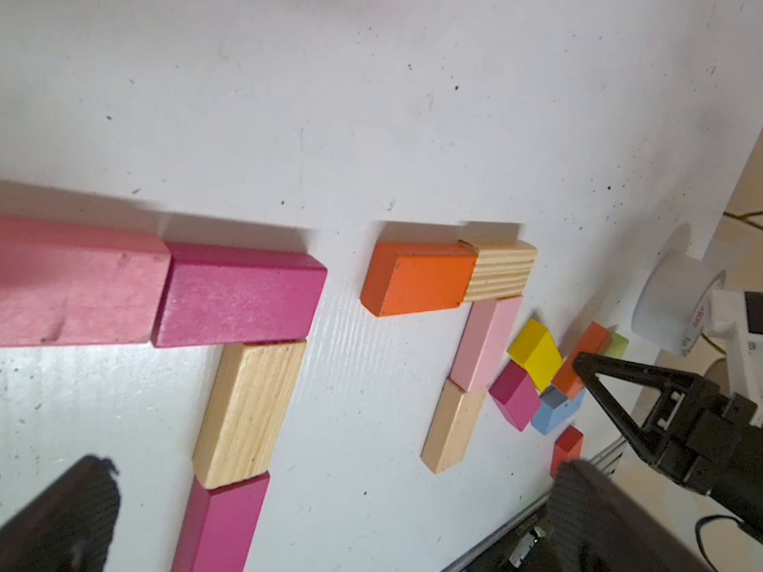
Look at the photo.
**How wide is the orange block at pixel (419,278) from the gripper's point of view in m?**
0.032 m.

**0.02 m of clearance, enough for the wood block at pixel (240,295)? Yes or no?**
No.

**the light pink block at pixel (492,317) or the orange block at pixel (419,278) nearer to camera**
The orange block.

